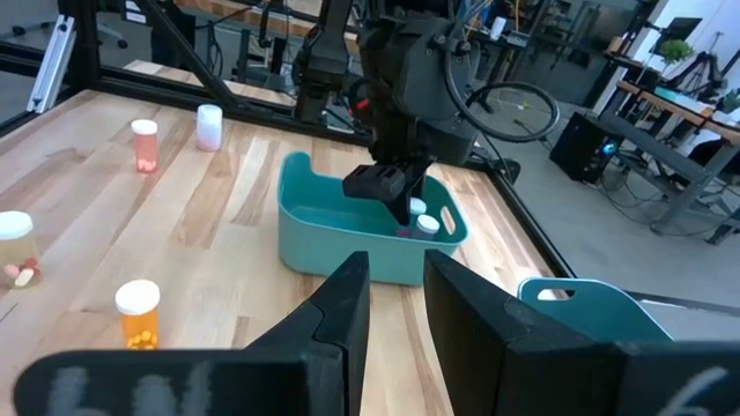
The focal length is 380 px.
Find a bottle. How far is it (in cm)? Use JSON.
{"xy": [209, 123], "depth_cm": 52.3}
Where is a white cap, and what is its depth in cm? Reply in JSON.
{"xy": [137, 295], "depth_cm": 25.8}
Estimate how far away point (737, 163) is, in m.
2.62
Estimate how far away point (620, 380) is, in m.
0.04
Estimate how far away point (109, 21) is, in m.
3.10
